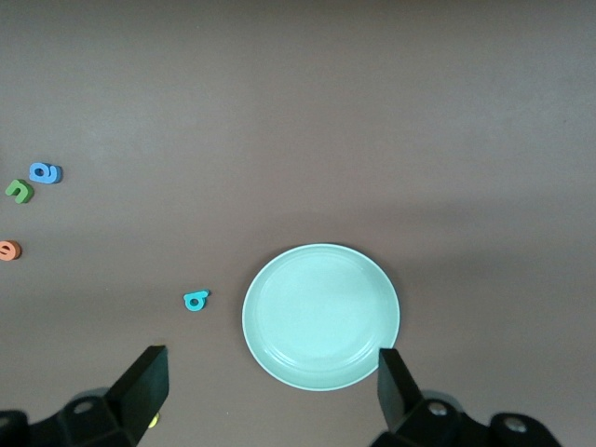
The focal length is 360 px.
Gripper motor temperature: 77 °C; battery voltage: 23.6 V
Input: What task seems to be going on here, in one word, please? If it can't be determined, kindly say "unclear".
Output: Unclear
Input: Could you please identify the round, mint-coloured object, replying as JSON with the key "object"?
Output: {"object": "plate"}
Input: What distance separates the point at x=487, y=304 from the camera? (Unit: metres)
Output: 0.476 meters
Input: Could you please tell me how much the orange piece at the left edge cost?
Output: I'm sorry, but I can't tell its price from a photo.
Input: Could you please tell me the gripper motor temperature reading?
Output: It is 77 °C.
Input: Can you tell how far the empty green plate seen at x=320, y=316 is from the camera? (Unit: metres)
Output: 0.475 meters
